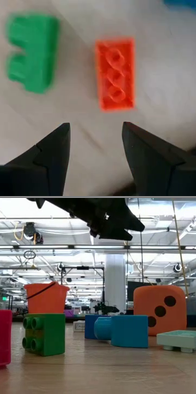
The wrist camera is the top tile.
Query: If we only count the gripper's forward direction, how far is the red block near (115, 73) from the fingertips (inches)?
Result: Estimated 2.3 in.
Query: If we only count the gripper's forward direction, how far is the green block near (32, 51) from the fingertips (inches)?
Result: Estimated 1.9 in.
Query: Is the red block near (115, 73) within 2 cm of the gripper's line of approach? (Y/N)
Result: N
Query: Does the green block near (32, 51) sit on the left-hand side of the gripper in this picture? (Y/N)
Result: Y
